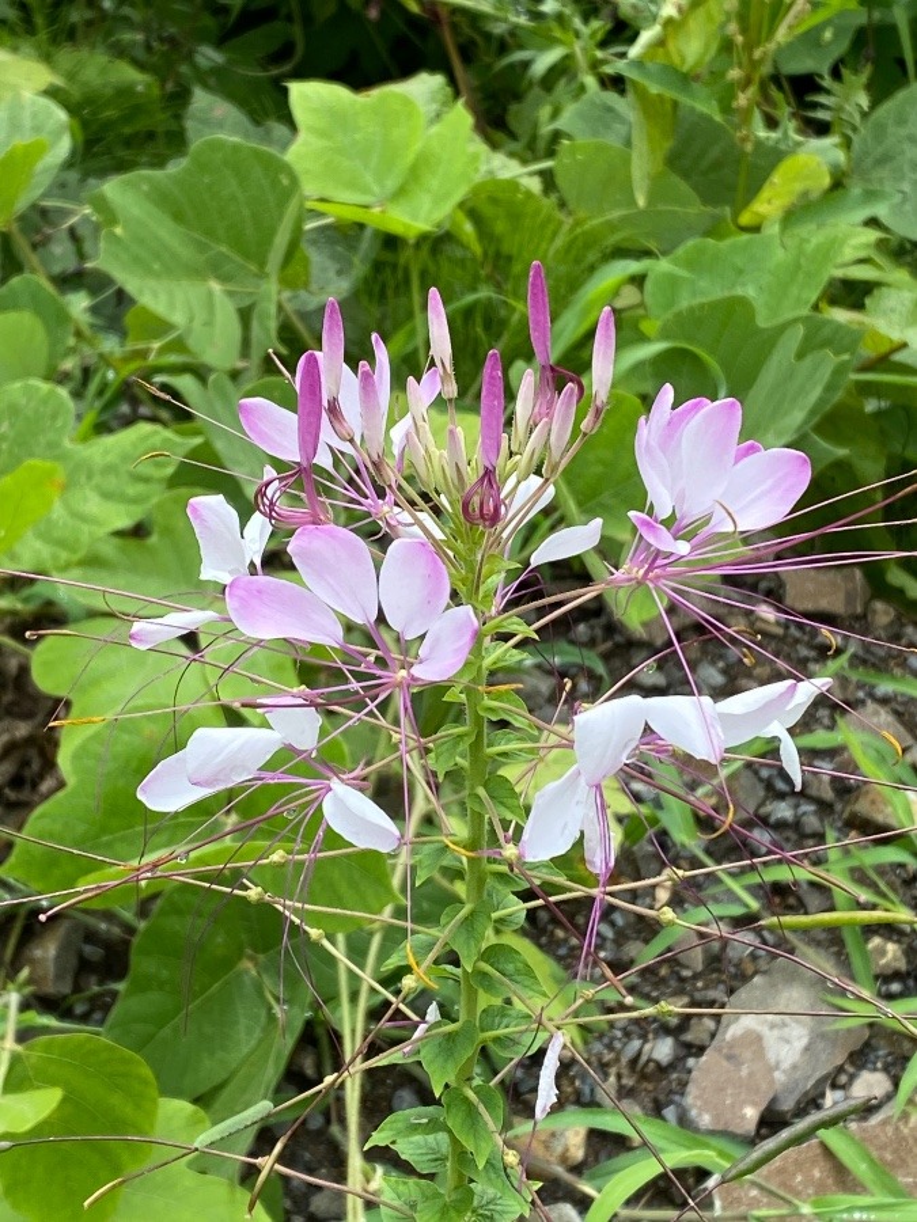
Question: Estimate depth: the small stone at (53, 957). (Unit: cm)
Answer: 70.1

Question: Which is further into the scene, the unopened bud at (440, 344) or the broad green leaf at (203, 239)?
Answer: broad green leaf

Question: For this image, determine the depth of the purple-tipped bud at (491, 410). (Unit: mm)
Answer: 423

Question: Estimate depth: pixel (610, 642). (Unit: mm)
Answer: 826

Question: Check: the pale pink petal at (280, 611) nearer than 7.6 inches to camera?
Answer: no

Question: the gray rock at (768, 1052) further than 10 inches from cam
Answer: yes

